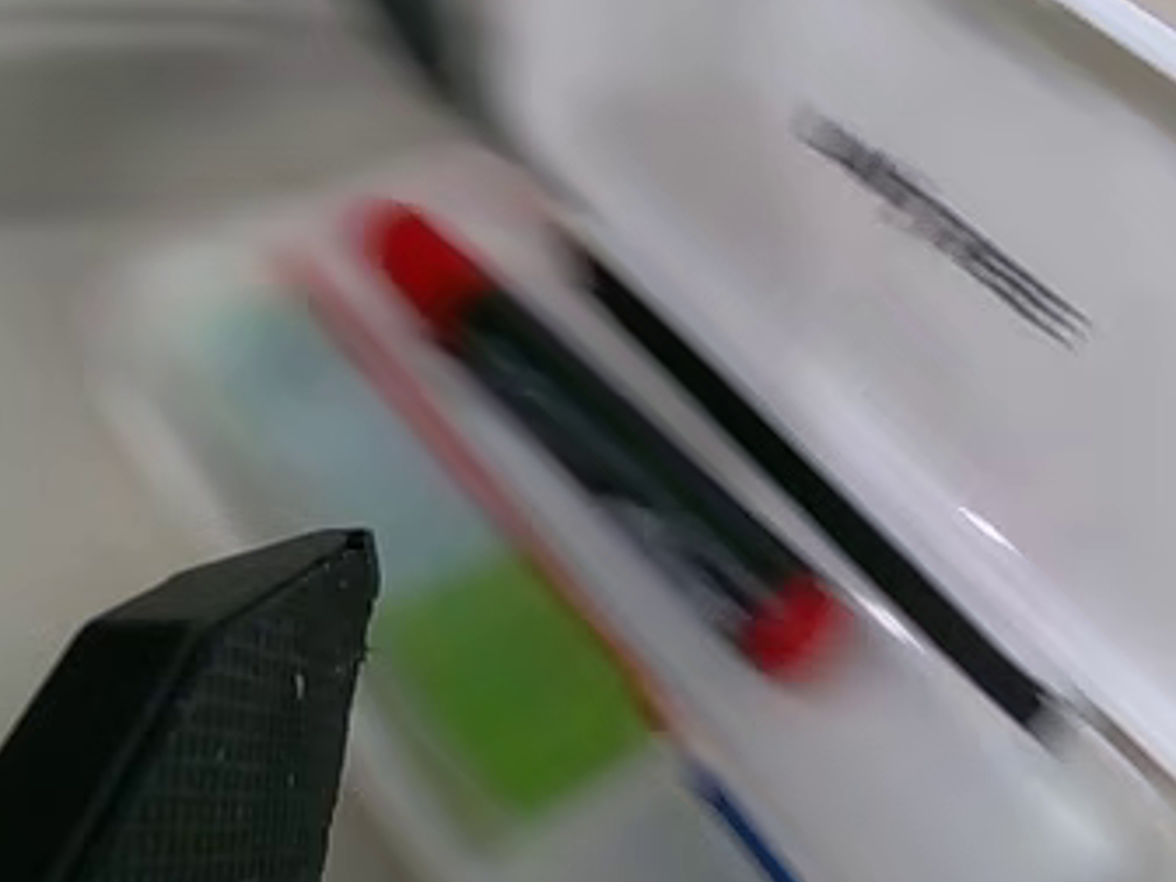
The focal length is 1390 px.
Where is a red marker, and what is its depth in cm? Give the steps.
Position in the image: (750, 589)
Edges: (564, 467), (629, 403)
Size in the image = sqrt((629 - 564)^2 + (467 - 403)^2) = 91 px
True size ≈ 1.6 cm
Distance = focal length * true size / size in the image = 1390 * 1.6 / 91 = 24.4 cm
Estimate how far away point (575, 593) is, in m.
0.226
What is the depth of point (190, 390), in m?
0.249
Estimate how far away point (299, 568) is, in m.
0.093
